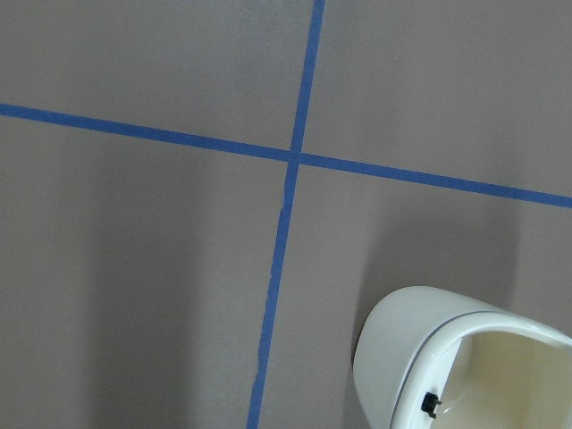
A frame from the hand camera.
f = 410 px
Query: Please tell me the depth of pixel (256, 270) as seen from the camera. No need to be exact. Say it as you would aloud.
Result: three hundred seventy millimetres
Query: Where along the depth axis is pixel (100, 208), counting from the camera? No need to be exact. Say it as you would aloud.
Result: three hundred fifty-seven millimetres
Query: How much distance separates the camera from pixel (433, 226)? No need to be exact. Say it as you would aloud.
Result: three hundred eighty-two millimetres
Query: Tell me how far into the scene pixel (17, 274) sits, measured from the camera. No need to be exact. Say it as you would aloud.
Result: three hundred fifty-three millimetres
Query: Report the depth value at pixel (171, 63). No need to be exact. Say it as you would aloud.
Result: three hundred sixty millimetres
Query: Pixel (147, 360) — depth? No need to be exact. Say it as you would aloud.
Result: three hundred sixty-three millimetres
